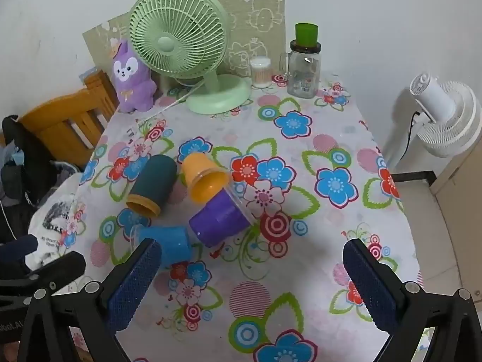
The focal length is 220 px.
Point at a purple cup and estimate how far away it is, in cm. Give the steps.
Pixel: (223, 217)
Edges: (198, 239), (241, 202)
Apparent size = sqrt((241 - 198)^2 + (239 - 202)^2) = 57 px
True size ≈ 7.9 cm
Distance = focal length * true size / apparent size = 220 * 7.9 / 57 = 30.5 cm
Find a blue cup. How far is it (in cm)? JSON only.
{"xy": [172, 240], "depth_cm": 27.7}
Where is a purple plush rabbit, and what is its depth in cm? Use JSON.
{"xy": [135, 88], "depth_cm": 49.9}
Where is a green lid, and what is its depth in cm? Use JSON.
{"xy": [306, 31], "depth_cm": 38.1}
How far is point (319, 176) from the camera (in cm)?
37.9
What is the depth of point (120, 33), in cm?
43.4
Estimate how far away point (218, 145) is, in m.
0.444
